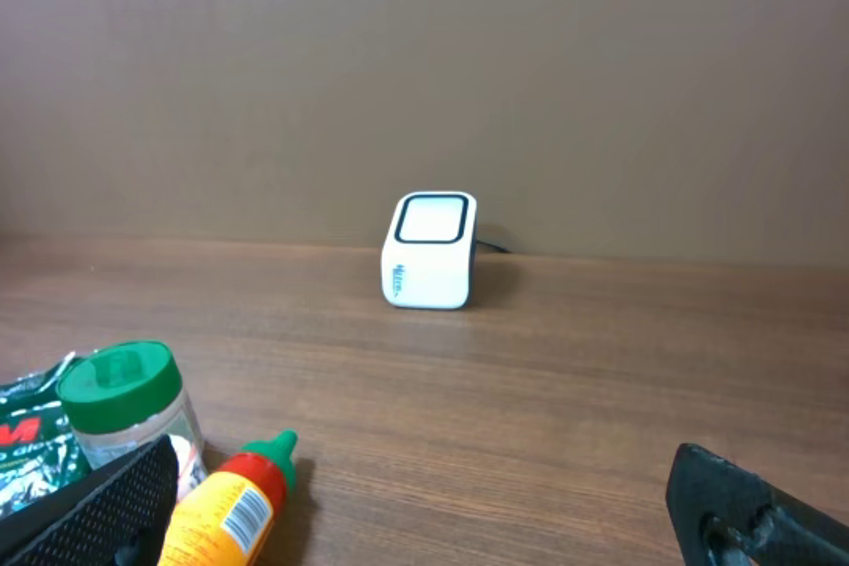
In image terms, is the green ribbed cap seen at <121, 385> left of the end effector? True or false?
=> True
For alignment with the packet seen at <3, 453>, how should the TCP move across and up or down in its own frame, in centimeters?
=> Aligning the claw with the packet seen at <3, 453> in gripper coordinates takes 29.1 centimeters to the left and 18.2 centimeters down.
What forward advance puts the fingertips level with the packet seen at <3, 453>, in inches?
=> Close to 7.6 inches.
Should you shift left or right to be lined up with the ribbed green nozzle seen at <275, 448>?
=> I'd say left.
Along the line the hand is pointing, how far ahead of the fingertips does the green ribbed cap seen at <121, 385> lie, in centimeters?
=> The green ribbed cap seen at <121, 385>: 17.3 centimeters.
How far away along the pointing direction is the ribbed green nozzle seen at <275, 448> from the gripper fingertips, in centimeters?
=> 17.1 centimeters.
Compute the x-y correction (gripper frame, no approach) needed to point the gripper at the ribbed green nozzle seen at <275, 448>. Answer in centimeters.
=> It's 9.2 centimeters to the left and 15.4 centimeters down.
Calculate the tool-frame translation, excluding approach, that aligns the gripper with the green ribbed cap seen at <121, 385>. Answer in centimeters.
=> To center the green ribbed cap seen at <121, 385> on the tool axis, the gripper moves 17.9 centimeters to the left and 10.9 centimeters down.
